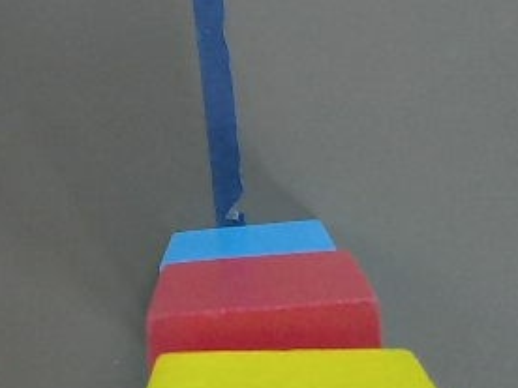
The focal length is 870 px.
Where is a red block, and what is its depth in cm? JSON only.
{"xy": [312, 300], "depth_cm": 19.1}
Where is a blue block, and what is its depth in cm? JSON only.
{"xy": [291, 237], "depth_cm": 25.6}
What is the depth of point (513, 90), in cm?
27.9
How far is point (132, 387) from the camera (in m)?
0.28
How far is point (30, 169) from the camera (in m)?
0.28
